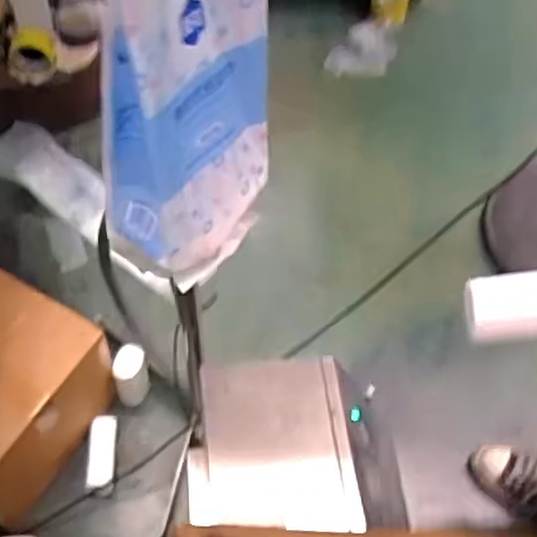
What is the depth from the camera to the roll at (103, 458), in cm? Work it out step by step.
Opposite edges: (103, 414), (99, 492)
Actual size across the line of sight ≈ 14.2 cm
Size in the image = √((103 − 99)² + (492 − 414)²) = 78 px
Focal length ≈ 710 px
Distance = focal length × actual size / size in the image = 710 × 14.2 / 78 = 129.3 cm
